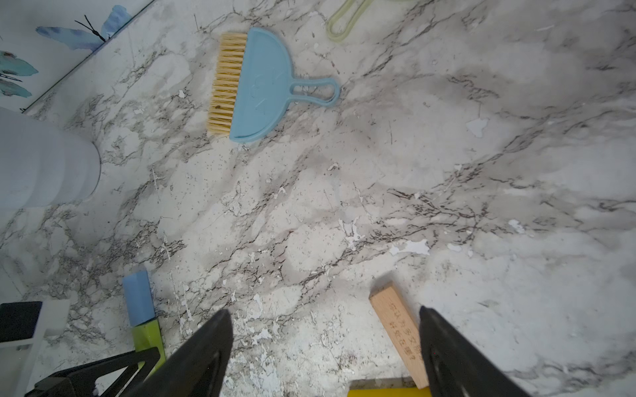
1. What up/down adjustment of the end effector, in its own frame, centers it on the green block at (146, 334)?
18.1 cm down
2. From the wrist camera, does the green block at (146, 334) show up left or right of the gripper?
left
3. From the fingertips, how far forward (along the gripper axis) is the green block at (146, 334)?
11.3 cm
